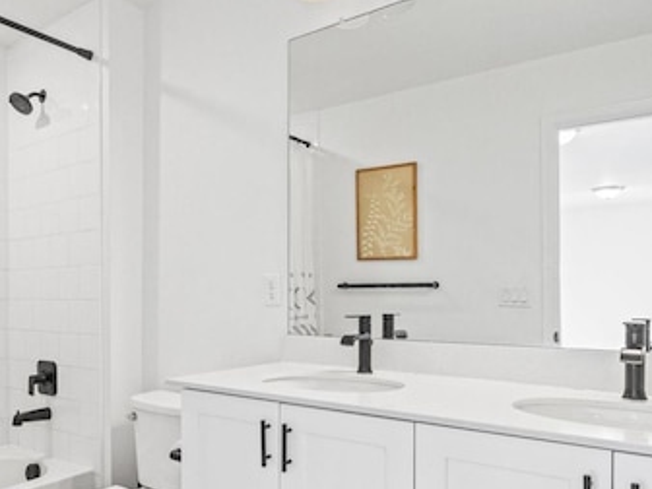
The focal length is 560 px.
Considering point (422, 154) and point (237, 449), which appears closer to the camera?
point (237, 449)

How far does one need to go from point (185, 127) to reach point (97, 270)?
748 millimetres

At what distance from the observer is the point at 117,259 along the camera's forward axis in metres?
2.42

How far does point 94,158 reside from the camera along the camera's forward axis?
2.48m

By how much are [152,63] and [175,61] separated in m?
0.17

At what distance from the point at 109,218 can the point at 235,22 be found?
981mm

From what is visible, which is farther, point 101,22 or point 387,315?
point 101,22

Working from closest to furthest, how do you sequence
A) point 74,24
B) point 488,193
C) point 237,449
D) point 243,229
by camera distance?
point 237,449
point 488,193
point 243,229
point 74,24

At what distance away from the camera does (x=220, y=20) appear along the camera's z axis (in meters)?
2.36

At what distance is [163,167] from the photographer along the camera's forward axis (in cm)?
251

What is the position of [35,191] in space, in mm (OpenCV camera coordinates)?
(-1490, -276, 2727)

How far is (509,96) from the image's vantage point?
1773 millimetres

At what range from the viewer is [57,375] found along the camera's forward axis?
98.9 inches

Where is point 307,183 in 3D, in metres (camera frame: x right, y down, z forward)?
(-0.08, -0.22, 2.10)

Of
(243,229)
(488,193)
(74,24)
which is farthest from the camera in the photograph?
(74,24)

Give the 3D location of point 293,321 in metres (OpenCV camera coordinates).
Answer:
(-0.13, 0.29, 2.07)

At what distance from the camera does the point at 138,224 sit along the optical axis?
254 centimetres

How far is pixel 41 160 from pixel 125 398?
1.29 m

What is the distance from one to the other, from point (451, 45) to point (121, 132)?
4.79ft

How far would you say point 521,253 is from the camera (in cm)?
170

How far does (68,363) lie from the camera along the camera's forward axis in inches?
97.8

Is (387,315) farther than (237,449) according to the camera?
Yes

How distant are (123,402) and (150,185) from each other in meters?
1.00
